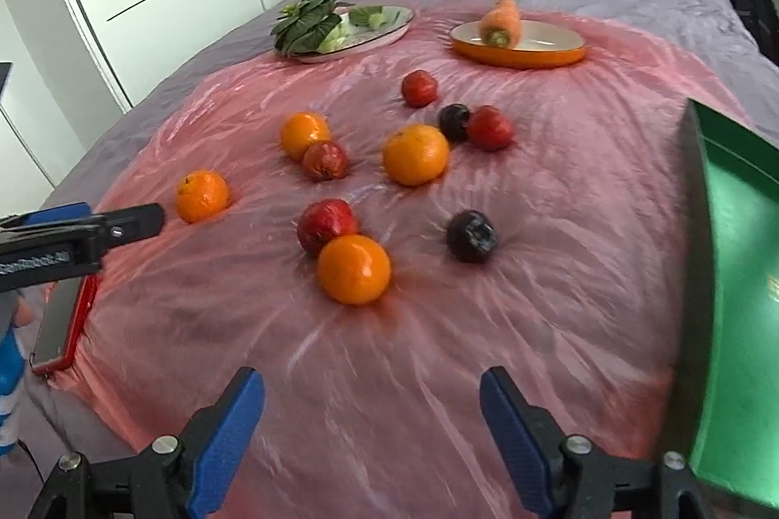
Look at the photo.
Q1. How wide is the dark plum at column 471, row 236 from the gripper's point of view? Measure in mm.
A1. It measures about 28 mm.

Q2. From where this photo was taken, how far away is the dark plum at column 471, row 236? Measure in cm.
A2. 17.9 cm.

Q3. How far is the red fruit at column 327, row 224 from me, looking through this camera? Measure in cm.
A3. Looks like 20.1 cm.

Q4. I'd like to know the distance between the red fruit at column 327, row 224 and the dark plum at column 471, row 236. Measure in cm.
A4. Around 7.9 cm.

